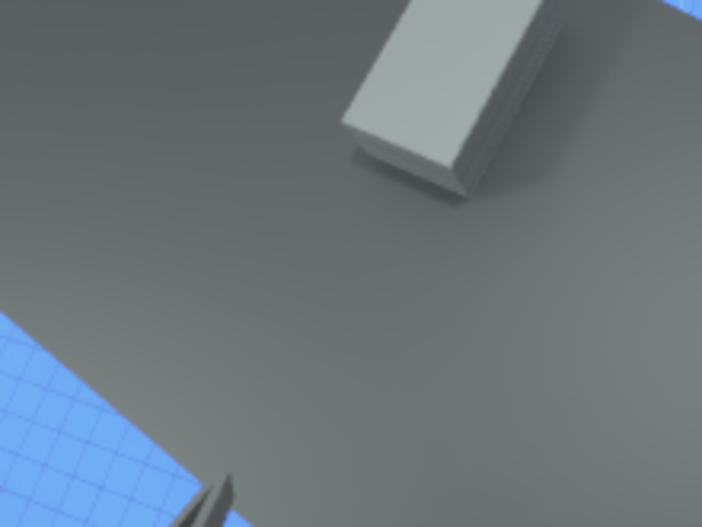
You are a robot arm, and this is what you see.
- the point at 658,464 depth estimate: 35 centimetres.
- the point at 193,461 distance from viewpoint: 42 centimetres.
- d(the point at 534,282, the block at 457,68): 10 centimetres.
- the block at 457,68 camera distance: 39 centimetres.
